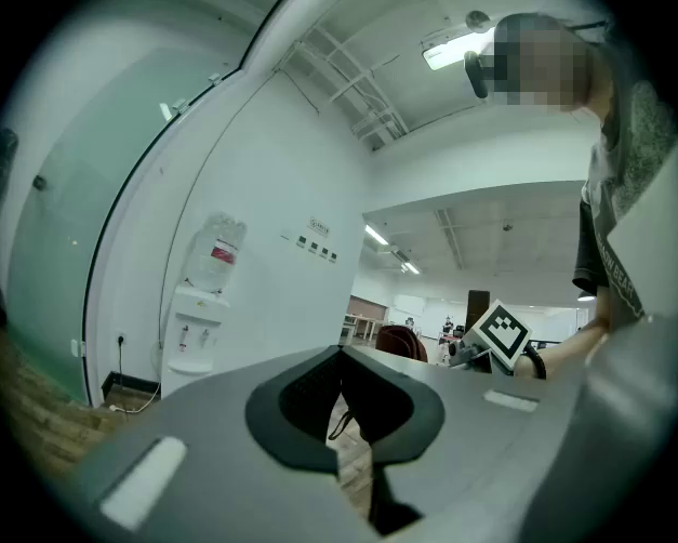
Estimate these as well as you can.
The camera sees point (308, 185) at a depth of 1.40 meters.
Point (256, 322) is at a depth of 1.15 meters.
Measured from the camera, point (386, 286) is 5.01 meters away.
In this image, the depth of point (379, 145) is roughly 2.04 meters.
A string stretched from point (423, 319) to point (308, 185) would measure 5.23 meters.
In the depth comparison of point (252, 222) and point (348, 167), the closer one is point (252, 222).
